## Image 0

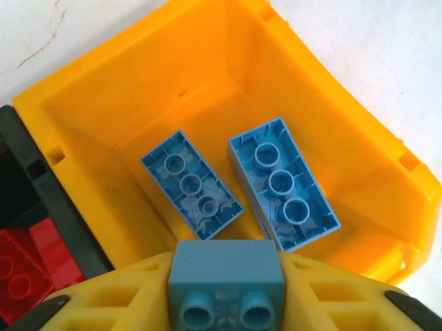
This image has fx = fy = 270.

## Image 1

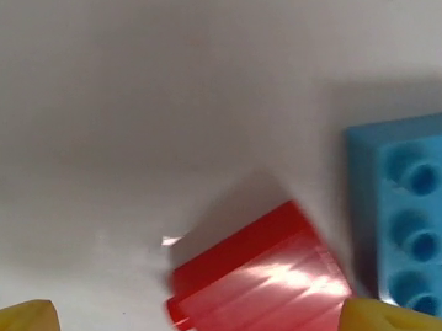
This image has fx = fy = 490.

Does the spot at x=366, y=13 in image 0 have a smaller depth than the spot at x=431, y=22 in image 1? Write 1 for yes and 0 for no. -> 0
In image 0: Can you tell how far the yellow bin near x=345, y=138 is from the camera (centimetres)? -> Roughly 12.5 centimetres
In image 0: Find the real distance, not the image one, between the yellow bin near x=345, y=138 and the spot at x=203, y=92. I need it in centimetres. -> Roughly 10.6 centimetres
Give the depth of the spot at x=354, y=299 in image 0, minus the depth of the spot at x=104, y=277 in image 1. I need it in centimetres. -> -6.2 centimetres
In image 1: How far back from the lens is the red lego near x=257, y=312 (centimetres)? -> Roughly 12.1 centimetres
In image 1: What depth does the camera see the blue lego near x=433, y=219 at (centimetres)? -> Roughly 11.5 centimetres
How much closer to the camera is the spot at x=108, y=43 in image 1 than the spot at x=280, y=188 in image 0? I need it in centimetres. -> 3.1 centimetres
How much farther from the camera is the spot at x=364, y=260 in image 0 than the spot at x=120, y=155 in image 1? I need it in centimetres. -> 2.1 centimetres
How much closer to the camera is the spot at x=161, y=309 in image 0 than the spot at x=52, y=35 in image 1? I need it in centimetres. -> 3.9 centimetres
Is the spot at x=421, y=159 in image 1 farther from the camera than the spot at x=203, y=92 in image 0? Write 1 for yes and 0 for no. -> 0
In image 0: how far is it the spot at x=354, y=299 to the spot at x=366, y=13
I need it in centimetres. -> Roughly 22.2 centimetres
